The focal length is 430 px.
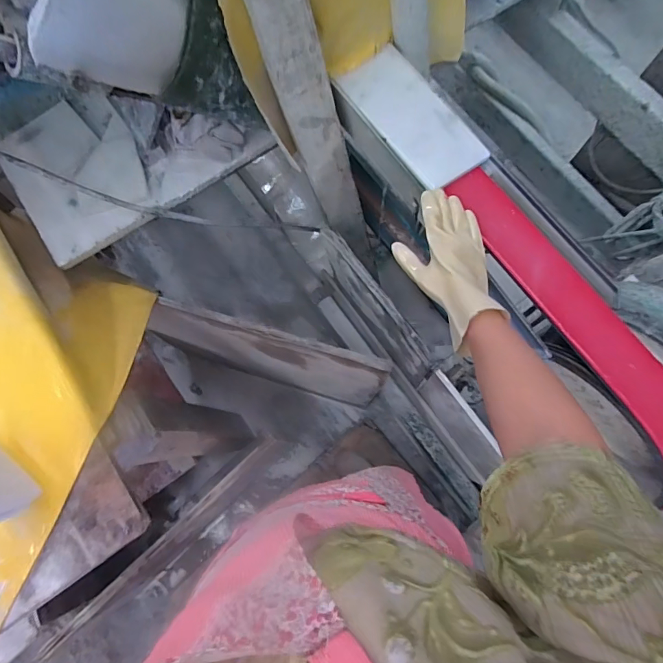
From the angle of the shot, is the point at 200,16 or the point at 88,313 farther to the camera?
the point at 88,313

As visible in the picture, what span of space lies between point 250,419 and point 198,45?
984 mm

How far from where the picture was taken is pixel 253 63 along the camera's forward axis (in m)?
0.527

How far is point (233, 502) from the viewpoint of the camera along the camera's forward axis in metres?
1.215

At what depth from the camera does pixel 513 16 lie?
1056 millimetres

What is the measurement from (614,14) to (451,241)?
5.636ft

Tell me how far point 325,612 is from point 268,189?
1.438 meters

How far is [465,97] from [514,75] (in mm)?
375

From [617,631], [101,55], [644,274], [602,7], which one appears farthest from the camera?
[602,7]

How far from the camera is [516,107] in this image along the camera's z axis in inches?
48.42

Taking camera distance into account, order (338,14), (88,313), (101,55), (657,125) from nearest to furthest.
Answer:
(101,55) < (338,14) < (88,313) < (657,125)

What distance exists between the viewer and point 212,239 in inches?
56.73

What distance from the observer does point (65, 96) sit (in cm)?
68.3

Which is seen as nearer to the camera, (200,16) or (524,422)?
(524,422)

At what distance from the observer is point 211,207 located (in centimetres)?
138.8

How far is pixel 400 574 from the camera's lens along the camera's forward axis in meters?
0.218

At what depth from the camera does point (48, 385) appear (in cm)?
49.8

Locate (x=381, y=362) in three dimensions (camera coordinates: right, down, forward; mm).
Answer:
(78, 48, 670)

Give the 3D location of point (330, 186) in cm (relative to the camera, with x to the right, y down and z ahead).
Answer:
(-0.2, -23.6, 69.6)

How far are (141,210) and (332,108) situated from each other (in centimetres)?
31.3

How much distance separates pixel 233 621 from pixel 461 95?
58.66 inches

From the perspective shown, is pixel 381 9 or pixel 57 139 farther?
pixel 57 139

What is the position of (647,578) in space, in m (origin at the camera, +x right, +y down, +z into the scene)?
(0.127, 0.099, 0.173)
